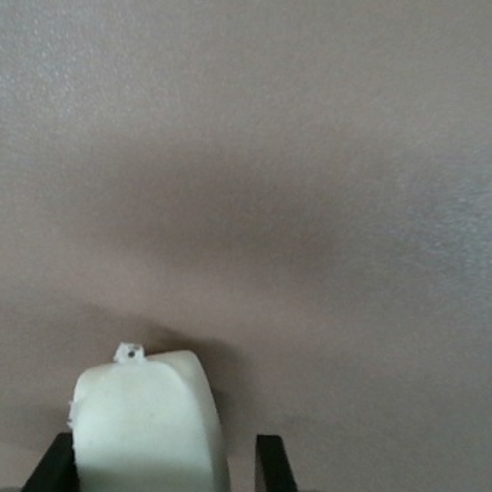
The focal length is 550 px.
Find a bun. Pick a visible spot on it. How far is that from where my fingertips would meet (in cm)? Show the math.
Where the fingertips would meet: at (167, 484), depth ~ 16.4 cm
Bun: at (152, 477), depth ~ 13.2 cm
Ahead = object depth - fingertip depth = 13.2 - 16.4 = -3.2 cm
Right of the fingertips ~ -0.2 cm
Down from the fingertips ~ -1.4 cm
Straight-line distance = sqrt(ahead**2 + right**2 + down**2) = sqrt((-3.2)**2 + (-0.2)**2 + (-1.4)**2) = 3.5 cm
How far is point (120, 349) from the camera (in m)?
0.147
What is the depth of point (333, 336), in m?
0.162
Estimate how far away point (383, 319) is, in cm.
16.1
